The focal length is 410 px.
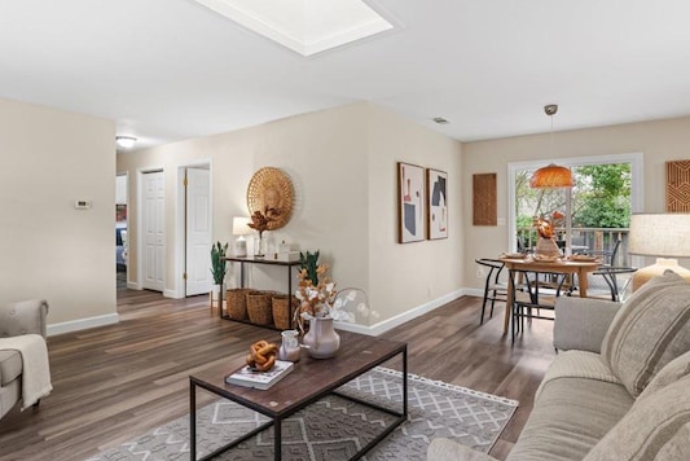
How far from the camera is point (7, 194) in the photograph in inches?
152

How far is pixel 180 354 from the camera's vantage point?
3.63 meters

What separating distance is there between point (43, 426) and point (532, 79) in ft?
14.3

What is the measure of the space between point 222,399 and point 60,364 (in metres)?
1.66

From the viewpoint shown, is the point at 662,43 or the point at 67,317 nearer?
the point at 662,43

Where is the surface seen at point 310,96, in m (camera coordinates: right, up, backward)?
(-0.35, 1.32, -3.96)

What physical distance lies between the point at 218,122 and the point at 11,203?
89.5 inches

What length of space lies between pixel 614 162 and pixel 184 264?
6098mm

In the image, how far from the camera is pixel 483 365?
133 inches

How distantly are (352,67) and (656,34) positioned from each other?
2072 mm

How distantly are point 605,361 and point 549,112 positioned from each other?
11.1ft

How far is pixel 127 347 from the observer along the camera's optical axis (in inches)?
149

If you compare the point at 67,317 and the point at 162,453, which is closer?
the point at 162,453

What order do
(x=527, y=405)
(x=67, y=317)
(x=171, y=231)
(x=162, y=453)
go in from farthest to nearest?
(x=171, y=231) → (x=67, y=317) → (x=527, y=405) → (x=162, y=453)

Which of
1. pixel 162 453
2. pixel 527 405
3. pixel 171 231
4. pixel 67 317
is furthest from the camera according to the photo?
pixel 171 231

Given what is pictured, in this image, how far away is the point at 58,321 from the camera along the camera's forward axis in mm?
4212

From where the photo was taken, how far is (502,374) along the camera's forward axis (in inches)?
125

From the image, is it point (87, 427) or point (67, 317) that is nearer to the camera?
point (87, 427)

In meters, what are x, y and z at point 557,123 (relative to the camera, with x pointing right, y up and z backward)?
(2.66, 1.35, -5.17)

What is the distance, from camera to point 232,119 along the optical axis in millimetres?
4812

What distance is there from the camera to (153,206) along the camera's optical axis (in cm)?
646

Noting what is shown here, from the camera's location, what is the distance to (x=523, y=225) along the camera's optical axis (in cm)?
608

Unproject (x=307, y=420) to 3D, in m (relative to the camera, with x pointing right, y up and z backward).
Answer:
(-0.22, -1.12, -2.43)
